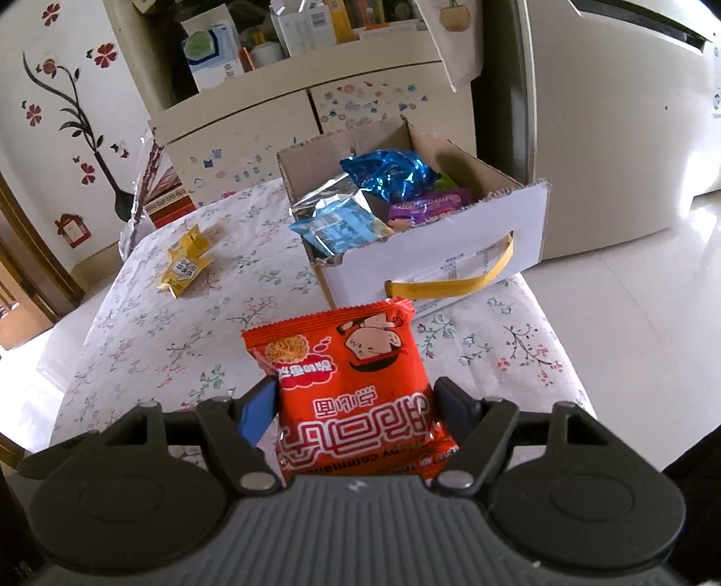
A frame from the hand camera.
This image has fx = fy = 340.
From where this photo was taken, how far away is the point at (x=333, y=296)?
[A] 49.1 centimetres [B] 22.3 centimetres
B
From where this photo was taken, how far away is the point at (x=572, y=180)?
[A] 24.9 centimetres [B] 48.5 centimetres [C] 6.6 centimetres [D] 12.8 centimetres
B
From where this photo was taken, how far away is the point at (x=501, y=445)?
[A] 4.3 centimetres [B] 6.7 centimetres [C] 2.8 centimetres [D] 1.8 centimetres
B
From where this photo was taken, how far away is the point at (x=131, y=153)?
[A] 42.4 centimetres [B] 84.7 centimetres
B
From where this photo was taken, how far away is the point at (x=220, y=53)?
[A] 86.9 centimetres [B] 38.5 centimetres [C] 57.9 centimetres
B
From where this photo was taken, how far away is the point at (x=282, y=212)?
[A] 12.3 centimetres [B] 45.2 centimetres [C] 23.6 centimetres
B
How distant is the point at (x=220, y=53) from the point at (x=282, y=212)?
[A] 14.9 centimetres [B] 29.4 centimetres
B
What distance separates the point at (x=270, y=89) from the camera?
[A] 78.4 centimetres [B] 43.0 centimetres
B
